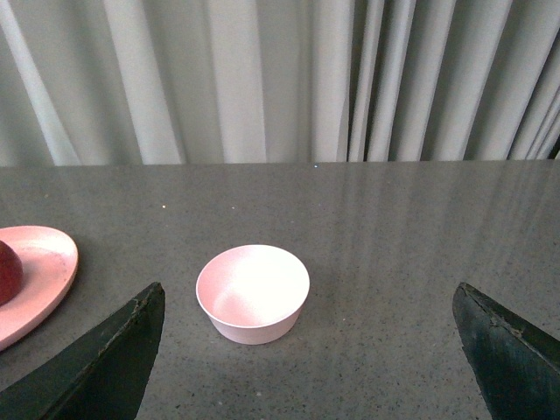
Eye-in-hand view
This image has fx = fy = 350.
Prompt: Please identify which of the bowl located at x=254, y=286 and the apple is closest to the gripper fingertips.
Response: The bowl.

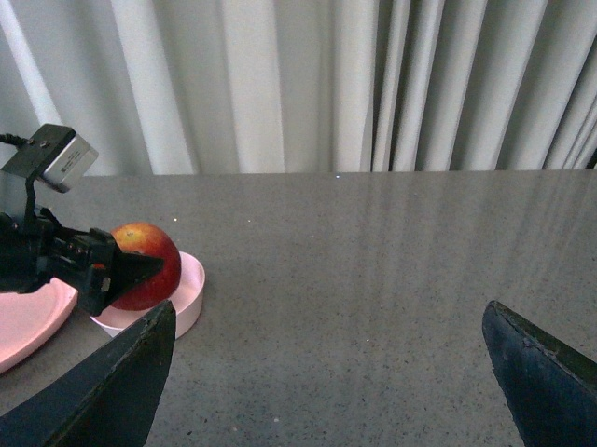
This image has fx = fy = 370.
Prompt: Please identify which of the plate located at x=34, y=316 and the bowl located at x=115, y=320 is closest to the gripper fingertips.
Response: The bowl.

